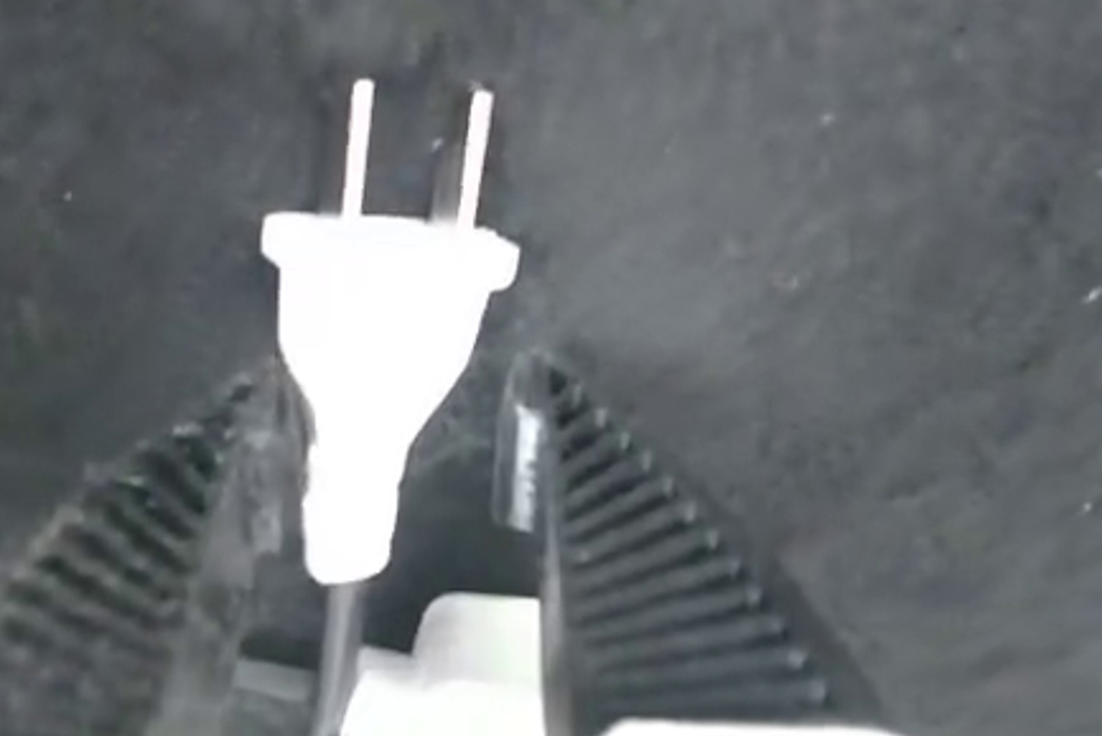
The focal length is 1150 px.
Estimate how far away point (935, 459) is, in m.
0.134
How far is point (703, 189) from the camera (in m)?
0.121
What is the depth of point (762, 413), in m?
0.132
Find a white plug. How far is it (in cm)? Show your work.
Location: (383, 294)
Edge pixels: (281, 341), (482, 313)
Size in pixels = sqrt((482 - 281)^2 + (341 - 313)^2) = 203 px
True size ≈ 2.1 cm
Depth = focal length * true size / size in pixels = 1150 * 2.1 / 203 = 11.9 cm
